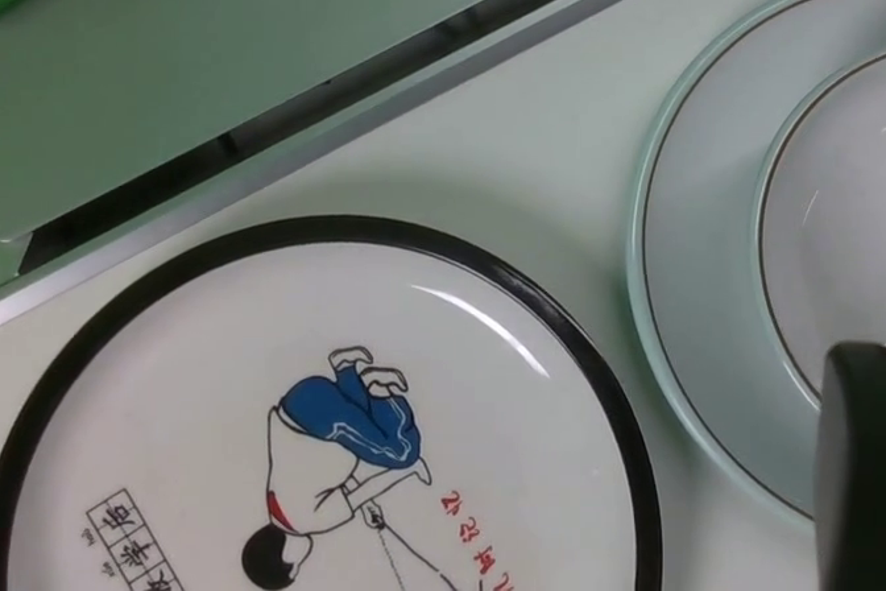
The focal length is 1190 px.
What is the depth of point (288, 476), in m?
0.347
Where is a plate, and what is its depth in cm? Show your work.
Position in the image: (331, 417)
Edges: (25, 403), (626, 403)
Apparent size = 626 − 25 = 601 px
Real size ≈ 16.7 cm
Distance from the camera = focal length × real size / apparent size = 1190 × 16.7 / 601 = 33.1 cm
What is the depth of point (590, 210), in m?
0.378
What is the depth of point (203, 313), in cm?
34.9
